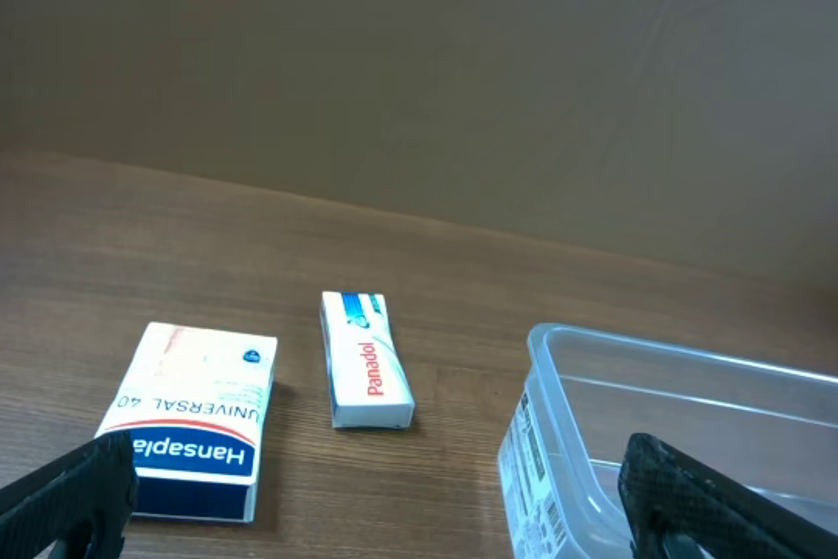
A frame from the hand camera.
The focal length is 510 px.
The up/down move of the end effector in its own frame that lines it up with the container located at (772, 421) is 13.3 cm down.
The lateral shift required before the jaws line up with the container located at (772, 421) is 23.2 cm right.
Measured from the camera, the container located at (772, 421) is 29.5 cm away.
